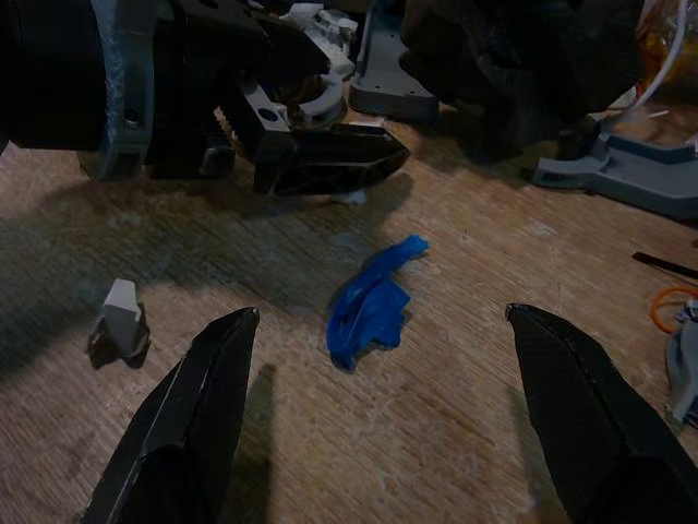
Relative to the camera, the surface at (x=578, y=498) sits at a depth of 7.4 cm.
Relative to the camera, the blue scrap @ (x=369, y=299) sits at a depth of 15.7 cm.
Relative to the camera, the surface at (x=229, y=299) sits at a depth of 15.8 cm.
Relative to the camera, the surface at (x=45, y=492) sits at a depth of 10.8 cm.
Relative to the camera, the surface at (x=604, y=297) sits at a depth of 17.5 cm.
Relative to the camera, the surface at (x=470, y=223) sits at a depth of 20.2 cm.
